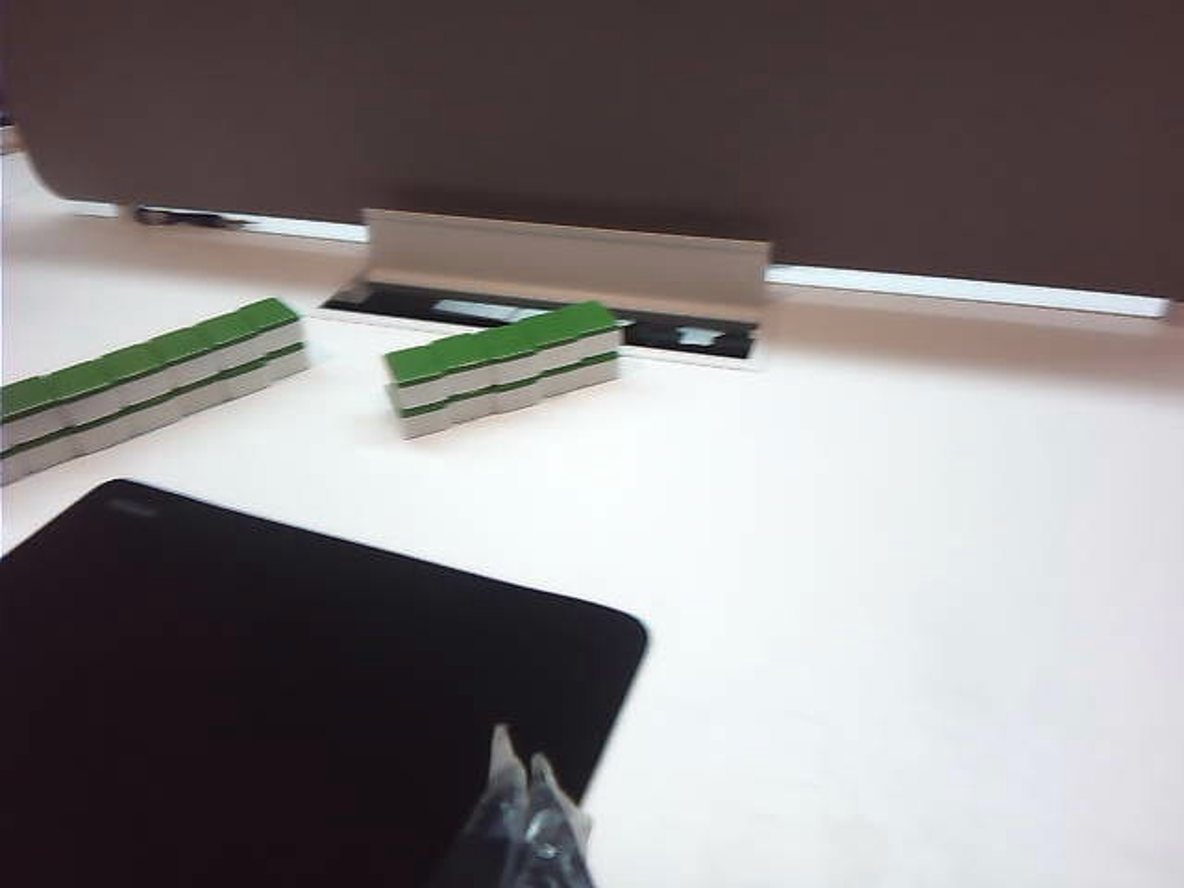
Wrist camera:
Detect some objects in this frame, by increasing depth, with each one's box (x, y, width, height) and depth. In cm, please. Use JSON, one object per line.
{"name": "black tablet", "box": [0, 481, 646, 407], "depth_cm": 39.5}
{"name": "green and white block", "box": [0, 298, 309, 185], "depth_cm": 53.8}
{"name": "green and white block", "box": [385, 303, 237, 134], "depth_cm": 56.2}
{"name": "dark brown panel", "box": [6, 0, 1178, 298], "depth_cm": 60.6}

